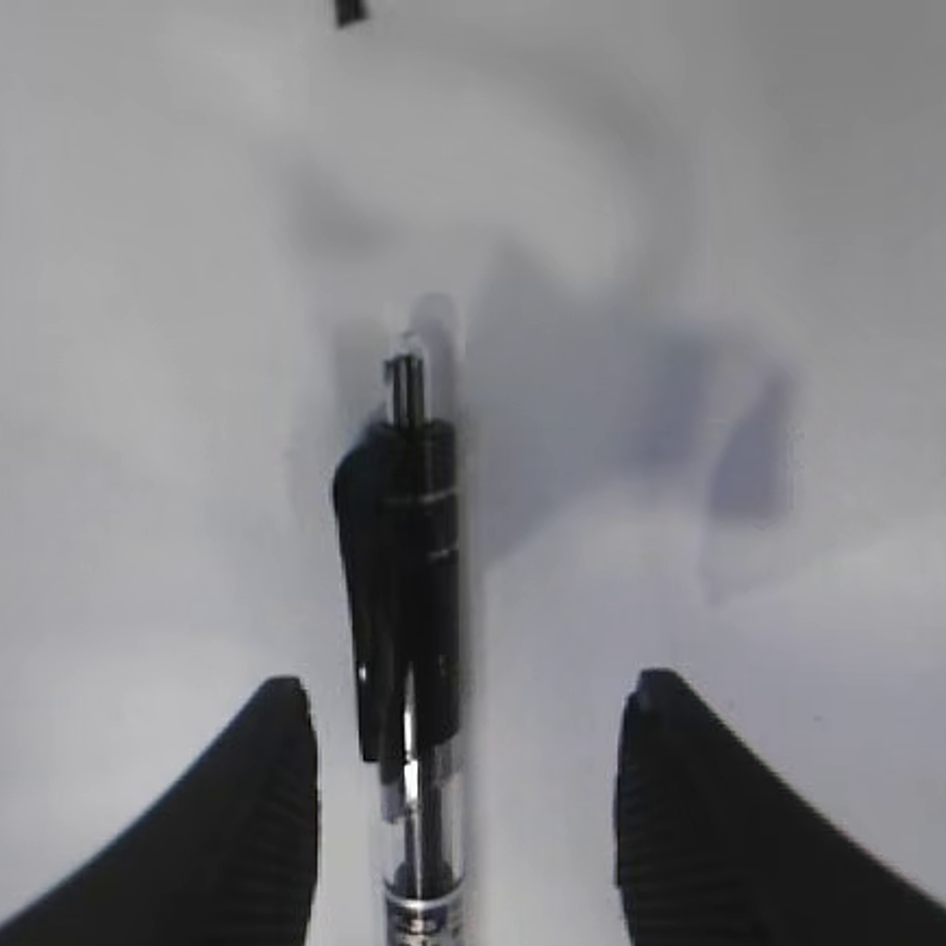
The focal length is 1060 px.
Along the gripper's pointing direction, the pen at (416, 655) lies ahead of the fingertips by 0.7 inches.
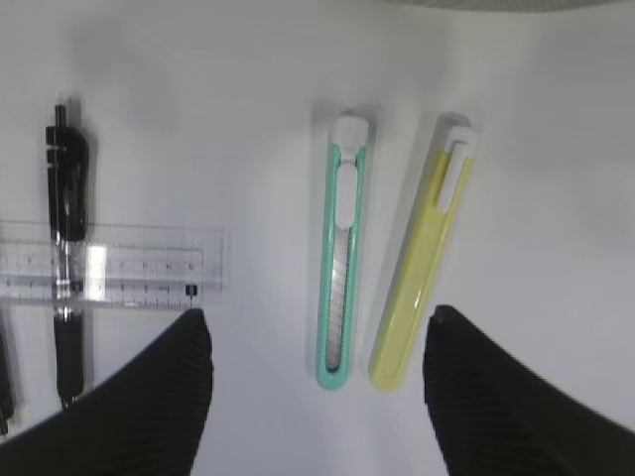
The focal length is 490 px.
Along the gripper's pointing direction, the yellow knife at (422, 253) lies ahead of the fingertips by 3.7 inches.
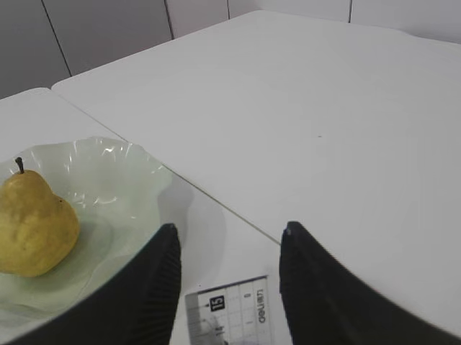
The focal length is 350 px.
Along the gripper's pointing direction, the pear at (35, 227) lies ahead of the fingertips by 5.8 inches.
